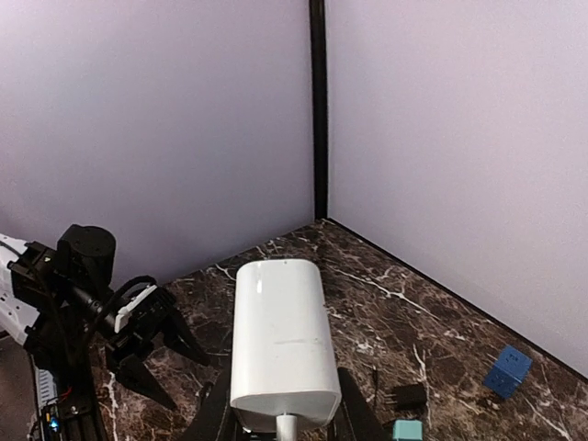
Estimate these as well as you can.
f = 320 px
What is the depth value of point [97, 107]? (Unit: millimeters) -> ~511 millimeters
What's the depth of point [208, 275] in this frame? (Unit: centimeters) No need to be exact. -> ~72 centimeters
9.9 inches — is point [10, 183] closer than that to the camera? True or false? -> false
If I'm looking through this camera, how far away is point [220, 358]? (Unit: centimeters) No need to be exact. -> ~52 centimeters
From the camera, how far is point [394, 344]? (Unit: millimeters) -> ~519 millimeters
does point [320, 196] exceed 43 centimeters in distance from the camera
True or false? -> true
